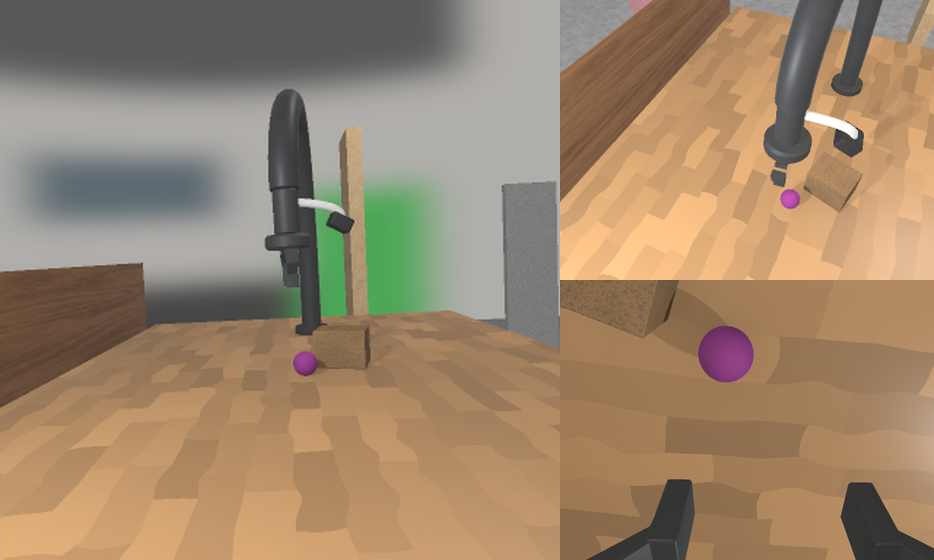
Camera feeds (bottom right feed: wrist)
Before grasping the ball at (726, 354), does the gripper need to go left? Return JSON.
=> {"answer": true}
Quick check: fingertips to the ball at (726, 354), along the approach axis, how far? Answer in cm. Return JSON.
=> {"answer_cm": 11.7}
